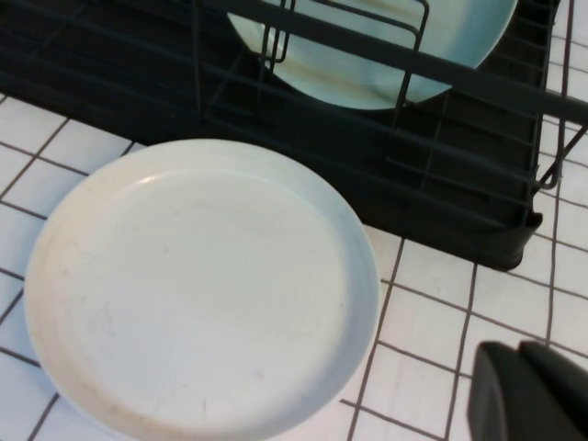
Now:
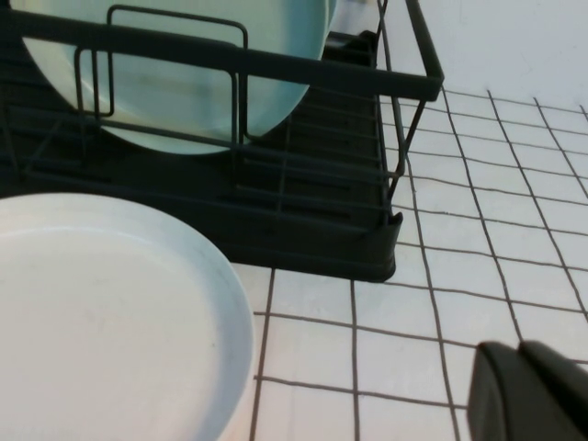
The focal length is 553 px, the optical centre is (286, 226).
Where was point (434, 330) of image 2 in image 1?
[544, 330]
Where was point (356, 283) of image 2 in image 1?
[479, 267]
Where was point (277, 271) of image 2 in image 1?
[406, 241]
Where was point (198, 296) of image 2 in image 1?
[335, 257]
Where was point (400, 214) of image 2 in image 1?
[540, 214]
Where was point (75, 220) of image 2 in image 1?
[241, 166]
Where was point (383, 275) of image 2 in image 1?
[508, 265]
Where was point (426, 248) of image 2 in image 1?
[558, 243]
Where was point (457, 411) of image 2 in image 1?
hidden
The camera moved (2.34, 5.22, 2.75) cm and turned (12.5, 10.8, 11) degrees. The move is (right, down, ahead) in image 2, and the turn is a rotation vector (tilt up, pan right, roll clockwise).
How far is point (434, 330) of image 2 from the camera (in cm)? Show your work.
In image 1: (544, 330)
Lens distortion: small
Corrected for the turn = (544, 330) rotated by (-12.5, -10.8, -11) degrees = (463, 407)
Shift in y = 407 - 330 = 77 px
Pixels from centre = 407 - 226 = 181 px
Depth = (focal length × move down - pixels from centre × move ahead) / shift = (553 × 5.22 - 181 × 2.75) / 77 = (2886.66 - 497.75) / 77 = 2388.91 / 77 = 31.0 cm
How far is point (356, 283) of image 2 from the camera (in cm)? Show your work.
In image 1: (479, 267)
Lens distortion: small
Corrected for the turn = (479, 267) rotated by (-12.5, -10.8, -11) degrees = (388, 359)
Shift in y = 359 - 283 = 76 px
Pixels from centre = 359 - 226 = 133 px
Depth = (focal length × move down - pixels from centre × move ahead) / shift = (553 × 5.22 - 133 × 2.75) / 76 = (2886.66 - 365.75) / 76 = 2520.91 / 76 = 33.2 cm
